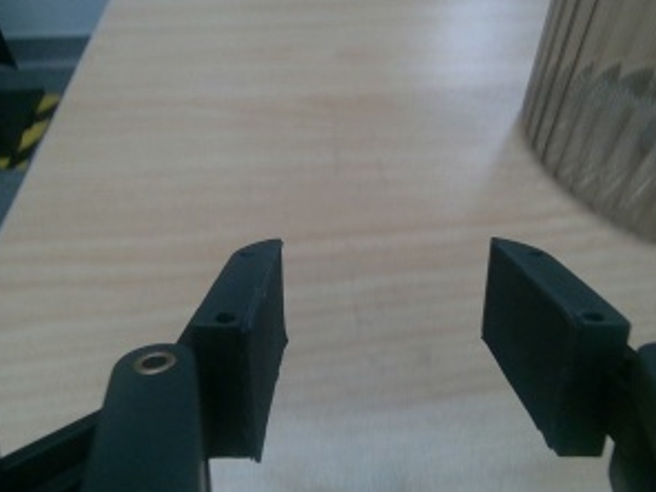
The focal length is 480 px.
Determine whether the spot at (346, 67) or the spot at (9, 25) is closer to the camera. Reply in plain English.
It looks like the spot at (346, 67) is nearer.
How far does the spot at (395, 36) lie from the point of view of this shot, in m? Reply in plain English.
Roughly 0.332 meters from the viewpoint.
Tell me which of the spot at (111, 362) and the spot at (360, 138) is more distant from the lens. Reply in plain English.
That would be the spot at (360, 138).
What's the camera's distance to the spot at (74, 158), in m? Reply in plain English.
Looks like 0.241 meters.
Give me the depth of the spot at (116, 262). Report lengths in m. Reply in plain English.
Its depth is about 0.198 meters.
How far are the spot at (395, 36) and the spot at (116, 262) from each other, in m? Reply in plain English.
I get 0.242 meters.
